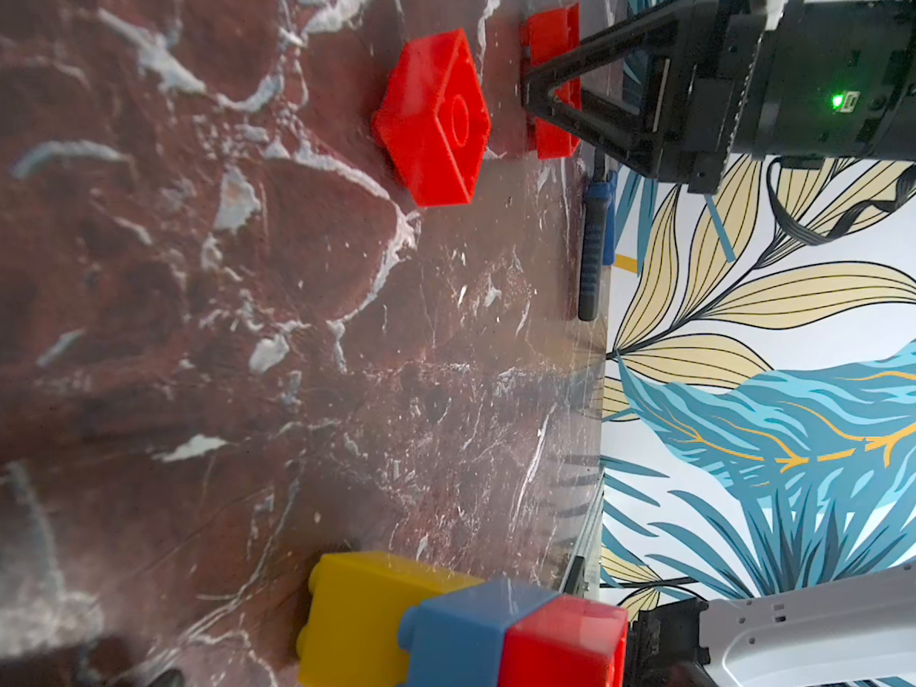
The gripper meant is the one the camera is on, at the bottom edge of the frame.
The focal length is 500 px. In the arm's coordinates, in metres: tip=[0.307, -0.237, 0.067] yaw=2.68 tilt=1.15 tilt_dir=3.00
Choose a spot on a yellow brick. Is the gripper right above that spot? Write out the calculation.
Yellow brick: at (366, 586)
Going straight down, the gripper lands at: (231, 617)
Gap right in the image: about 0.026 m
Gap up in the image: about -0.001 m
Image right, in the arm's axes = (cos(yaw), sin(yaw)) = (cos(2.68), sin(2.68)) = (-0.895, 0.445)
Image up, in the arm's axes = (-sin(yaw), cos(yaw)) = (-0.445, -0.895)
Move = gap right * image right + gap up * image up = 0.026 * (-0.895, 0.445) + (-0.001) * (-0.445, -0.895) = (-0.023, 0.012) m
New position = tip + move = (0.307, -0.237) + (-0.023, 0.012) = (0.284, -0.225) m
Distance to move = sqrt((-0.023)^2 + 0.012^2) = 0.026 m
Lined up (within 0.02 m)? 0.026 >= 0.02, so no
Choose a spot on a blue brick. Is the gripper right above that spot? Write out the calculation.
Blue brick: at (455, 626)
Going straight down, the gripper lands at: (231, 617)
Gap right in the image: about 0.010 m
Gap up in the image: about 0.007 m
Image right, in the arm's axes = (cos(yaw), sin(yaw)) = (cos(2.68), sin(2.68)) = (-0.895, 0.445)
Image up, in the arm's axes = (-sin(yaw), cos(yaw)) = (-0.445, -0.895)
Move = gap right * image right + gap up * image up = 0.010 * (-0.895, 0.445) + 0.007 * (-0.445, -0.895) = (-0.012, -0.002) m
New position = tip + move = (0.307, -0.237) + (-0.012, -0.002) = (0.295, -0.239) m
Distance to move = sqrt((-0.012)^2 + (-0.002)^2) = 0.012 m
Lined up (within 0.02 m)? 0.012 < 0.02, so yes
